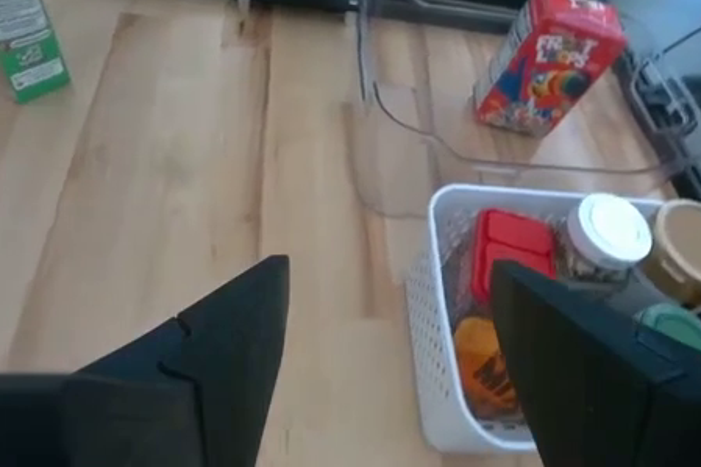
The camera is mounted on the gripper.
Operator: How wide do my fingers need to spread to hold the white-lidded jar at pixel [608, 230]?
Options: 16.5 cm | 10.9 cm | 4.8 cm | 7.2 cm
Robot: 4.8 cm
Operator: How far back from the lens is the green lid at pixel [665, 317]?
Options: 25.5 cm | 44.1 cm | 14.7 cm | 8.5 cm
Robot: 25.5 cm
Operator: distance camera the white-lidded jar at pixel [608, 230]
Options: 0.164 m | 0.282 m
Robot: 0.282 m
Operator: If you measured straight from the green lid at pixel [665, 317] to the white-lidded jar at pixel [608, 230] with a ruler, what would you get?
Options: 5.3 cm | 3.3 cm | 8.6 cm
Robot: 5.3 cm
